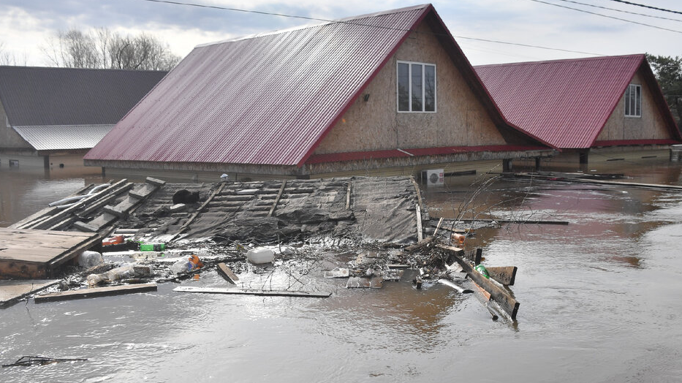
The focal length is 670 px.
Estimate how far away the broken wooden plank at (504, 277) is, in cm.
883.6
